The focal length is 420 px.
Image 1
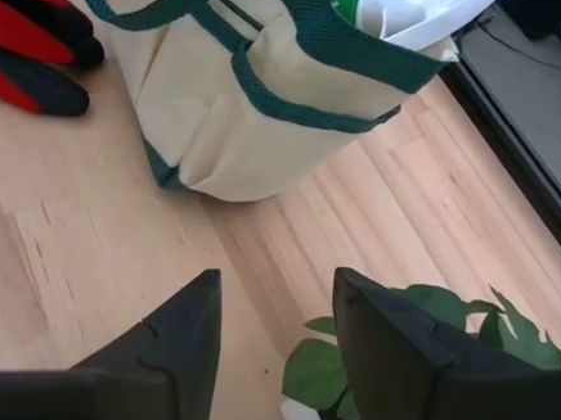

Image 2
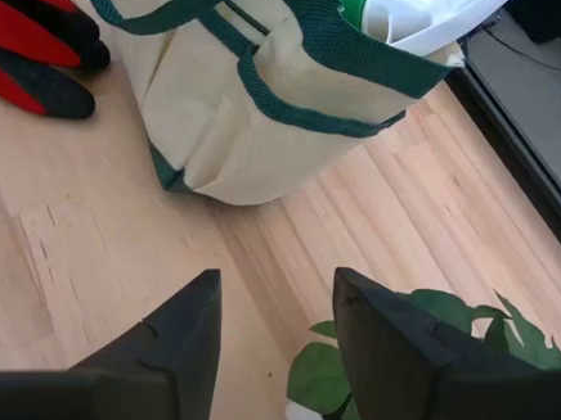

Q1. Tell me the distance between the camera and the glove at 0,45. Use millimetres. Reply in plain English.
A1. Depth: 229 mm.

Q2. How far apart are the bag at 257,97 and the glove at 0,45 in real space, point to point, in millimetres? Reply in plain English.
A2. Around 165 mm.

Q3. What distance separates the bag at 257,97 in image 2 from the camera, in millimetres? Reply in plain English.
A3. 188 mm, roughly.

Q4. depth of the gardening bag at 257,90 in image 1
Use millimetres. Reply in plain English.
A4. Close to 185 mm.

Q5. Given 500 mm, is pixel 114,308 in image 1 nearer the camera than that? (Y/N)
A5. Y

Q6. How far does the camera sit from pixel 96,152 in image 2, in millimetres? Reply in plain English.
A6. Looks like 259 mm.

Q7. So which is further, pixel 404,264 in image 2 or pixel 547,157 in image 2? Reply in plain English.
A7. It would be pixel 547,157 in image 2.

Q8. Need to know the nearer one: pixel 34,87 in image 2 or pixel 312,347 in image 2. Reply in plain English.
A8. Pixel 312,347 in image 2, by the look of it.

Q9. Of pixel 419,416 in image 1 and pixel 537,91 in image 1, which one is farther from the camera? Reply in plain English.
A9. I think pixel 537,91 in image 1.

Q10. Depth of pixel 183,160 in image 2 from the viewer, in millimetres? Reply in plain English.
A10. It's 241 mm away.

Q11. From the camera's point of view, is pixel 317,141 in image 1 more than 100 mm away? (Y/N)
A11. Y

